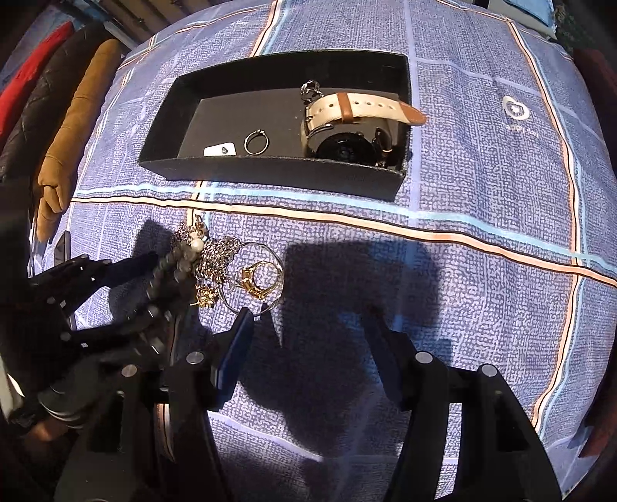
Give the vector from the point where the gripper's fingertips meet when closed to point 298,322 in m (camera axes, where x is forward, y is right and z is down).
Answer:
(0.008, -0.006, 0.006)

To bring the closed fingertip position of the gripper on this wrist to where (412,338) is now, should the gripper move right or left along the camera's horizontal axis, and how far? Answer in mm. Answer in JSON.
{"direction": "right", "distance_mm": 58}

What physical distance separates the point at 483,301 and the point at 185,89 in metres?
0.289

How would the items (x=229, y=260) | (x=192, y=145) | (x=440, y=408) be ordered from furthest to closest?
(x=192, y=145)
(x=229, y=260)
(x=440, y=408)

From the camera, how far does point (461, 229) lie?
119mm

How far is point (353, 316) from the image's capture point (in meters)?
0.130

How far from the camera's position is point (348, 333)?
0.422 feet

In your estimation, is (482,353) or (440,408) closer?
(440,408)

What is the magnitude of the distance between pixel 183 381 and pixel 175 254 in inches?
4.60

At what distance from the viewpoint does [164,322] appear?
4.94 inches

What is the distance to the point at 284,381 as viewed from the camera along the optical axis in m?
0.131

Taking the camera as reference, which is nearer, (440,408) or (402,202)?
(440,408)

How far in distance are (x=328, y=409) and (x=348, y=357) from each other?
3.7 centimetres

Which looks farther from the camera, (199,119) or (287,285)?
(199,119)

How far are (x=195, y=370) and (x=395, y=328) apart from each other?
0.341ft

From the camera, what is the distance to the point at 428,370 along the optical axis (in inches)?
2.59

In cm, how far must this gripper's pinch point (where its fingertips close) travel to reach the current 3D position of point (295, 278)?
2.5

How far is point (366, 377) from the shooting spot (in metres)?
0.121

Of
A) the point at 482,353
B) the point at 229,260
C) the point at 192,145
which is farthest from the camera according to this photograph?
the point at 192,145

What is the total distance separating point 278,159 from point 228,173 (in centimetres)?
5.2

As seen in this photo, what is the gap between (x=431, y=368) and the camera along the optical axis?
0.219 ft

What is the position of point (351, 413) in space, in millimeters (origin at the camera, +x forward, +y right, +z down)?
(118, 27, 99)

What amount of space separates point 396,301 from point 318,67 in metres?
0.166

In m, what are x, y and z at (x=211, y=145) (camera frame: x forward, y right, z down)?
(0.175, -0.081, -0.088)

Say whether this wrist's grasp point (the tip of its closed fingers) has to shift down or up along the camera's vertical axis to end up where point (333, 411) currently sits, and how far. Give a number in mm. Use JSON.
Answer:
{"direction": "down", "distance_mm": 62}

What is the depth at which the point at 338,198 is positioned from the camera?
0.146 metres

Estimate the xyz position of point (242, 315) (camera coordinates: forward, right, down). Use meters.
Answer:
(0.109, -0.032, 0.031)
